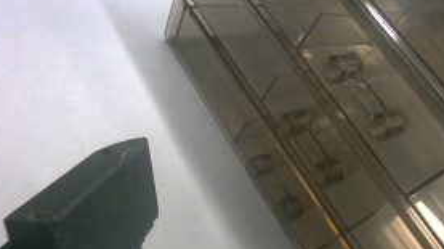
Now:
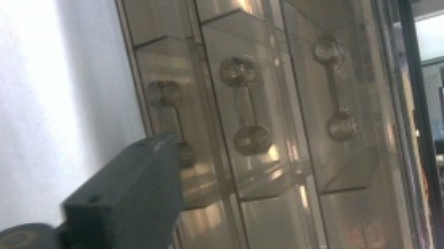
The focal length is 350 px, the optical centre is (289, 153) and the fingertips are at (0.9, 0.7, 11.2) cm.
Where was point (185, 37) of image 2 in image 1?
[258, 116]
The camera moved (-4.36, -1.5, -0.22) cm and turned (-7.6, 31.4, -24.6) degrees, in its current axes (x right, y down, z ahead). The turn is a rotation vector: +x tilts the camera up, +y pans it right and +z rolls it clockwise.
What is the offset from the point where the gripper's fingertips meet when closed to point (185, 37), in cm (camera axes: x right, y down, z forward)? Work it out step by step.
Same point in image 1: (258, 116)
Lens distortion: small
Corrected for the turn = (258, 116) rotated by (7.6, -31.4, 24.6) degrees = (71, -5)
Disparity in x = 71 - 185 = -114 px
Pixels from centre = 71 - 289 = -218 px
Depth = (focal length * move right - pixels from centre * move ahead) / disparity = (350 * (-4.36) - (-218) * (-0.22)) / (-114) = (-1526 - 47.96) / (-114) = -1573.96 / (-114) = 13.8 cm
Right of the camera = (x - centre x) * depth / focal length = (185 - 289) * 13.8 / 350 = -4.1 cm
Down from the camera = (y - centre y) * depth / focal length = (37 - 153) * 13.8 / 350 = -4.6 cm
Offset = (right, down, depth) - fingertips = (-4.1, -4.6, 13.8) - (0.9, 0.7, 11.2) = (-5.0, -5.3, 2.6) cm
If I closed now, would that point be between the fingertips? no
